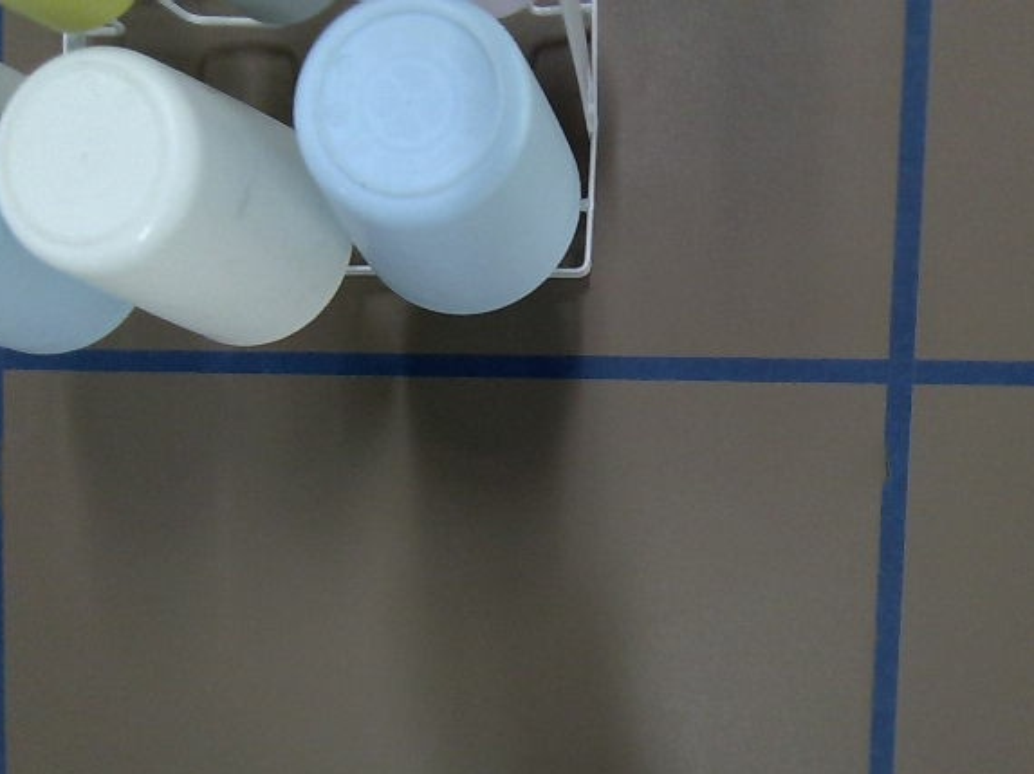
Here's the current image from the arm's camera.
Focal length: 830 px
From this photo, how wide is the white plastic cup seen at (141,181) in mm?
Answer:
59mm.
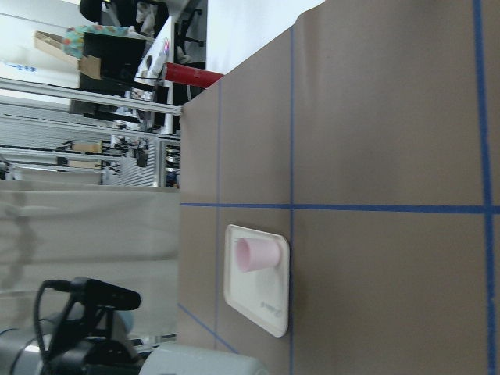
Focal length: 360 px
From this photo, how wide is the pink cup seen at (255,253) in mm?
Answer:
64mm.
